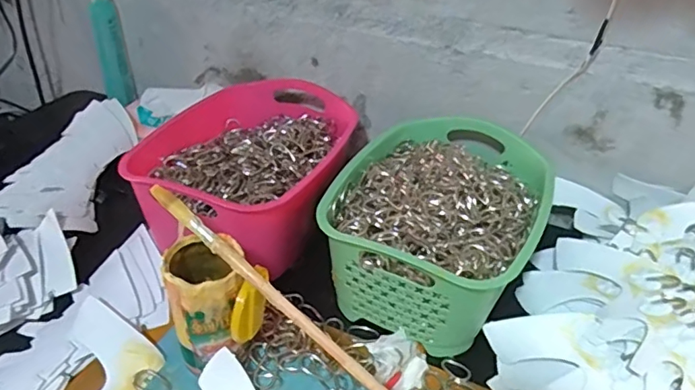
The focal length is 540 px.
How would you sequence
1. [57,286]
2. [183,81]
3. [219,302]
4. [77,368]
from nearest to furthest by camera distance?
1. [219,302]
2. [77,368]
3. [57,286]
4. [183,81]

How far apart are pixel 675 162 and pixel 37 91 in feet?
3.268

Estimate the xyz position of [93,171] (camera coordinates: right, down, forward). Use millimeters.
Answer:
(-330, -30, 697)

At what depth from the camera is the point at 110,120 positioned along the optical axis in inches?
30.16

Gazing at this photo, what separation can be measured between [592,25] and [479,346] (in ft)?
1.137

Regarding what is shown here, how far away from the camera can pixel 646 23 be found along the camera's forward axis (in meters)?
0.535

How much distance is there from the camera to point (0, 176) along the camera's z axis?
667 mm

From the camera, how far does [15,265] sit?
540 millimetres

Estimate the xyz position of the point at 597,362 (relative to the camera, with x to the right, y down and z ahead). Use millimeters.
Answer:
(216, 145, 463)

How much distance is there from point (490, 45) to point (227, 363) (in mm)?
441

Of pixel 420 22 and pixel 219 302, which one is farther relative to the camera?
pixel 420 22

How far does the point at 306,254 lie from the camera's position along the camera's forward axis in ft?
2.012

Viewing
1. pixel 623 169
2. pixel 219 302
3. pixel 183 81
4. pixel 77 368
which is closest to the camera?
pixel 219 302

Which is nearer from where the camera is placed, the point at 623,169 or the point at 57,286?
the point at 57,286

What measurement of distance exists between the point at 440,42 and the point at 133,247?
16.85 inches

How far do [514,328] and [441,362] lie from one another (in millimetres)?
77

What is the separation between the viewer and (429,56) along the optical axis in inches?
25.52

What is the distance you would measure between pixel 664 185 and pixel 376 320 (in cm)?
36.7

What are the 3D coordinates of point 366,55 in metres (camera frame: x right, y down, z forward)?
(0.024, -0.179, 0.687)

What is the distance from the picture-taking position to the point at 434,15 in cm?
61.6

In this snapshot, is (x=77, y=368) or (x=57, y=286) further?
(x=57, y=286)

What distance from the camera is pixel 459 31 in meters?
0.616

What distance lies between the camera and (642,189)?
24.35 inches
